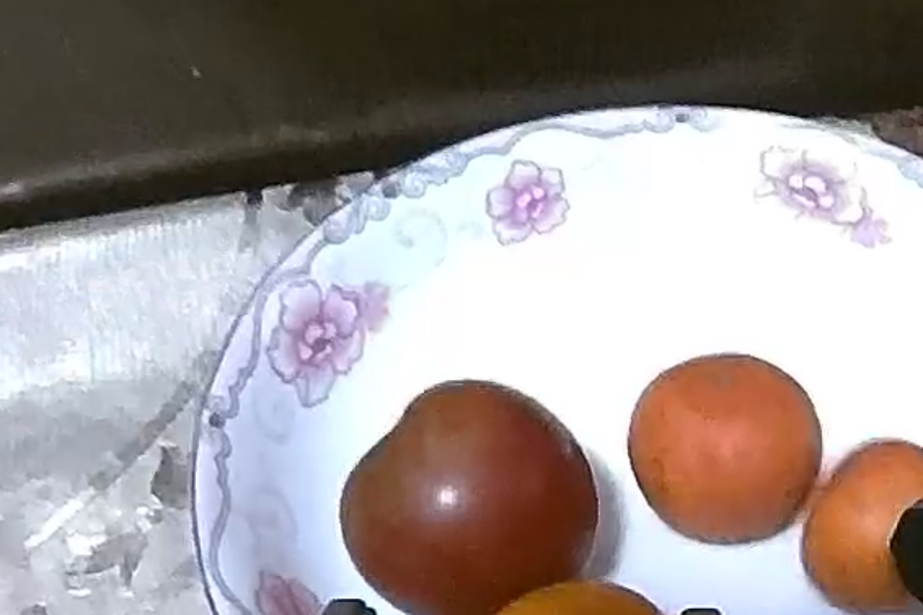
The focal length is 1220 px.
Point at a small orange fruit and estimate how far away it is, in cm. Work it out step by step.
Position in the image: (855, 517)
Edges: (838, 604), (904, 443)
Span in the image = √((904 - 838)² + (604 - 443)²) = 174 px
Physical span ≈ 3.0 cm
Depth = focal length · physical span / span in the image = 1220 · 3.0 / 174 = 21.0 cm
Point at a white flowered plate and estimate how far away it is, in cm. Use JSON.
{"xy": [565, 260], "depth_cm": 27.0}
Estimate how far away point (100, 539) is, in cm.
23.2
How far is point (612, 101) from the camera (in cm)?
30.7
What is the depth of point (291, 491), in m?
0.217
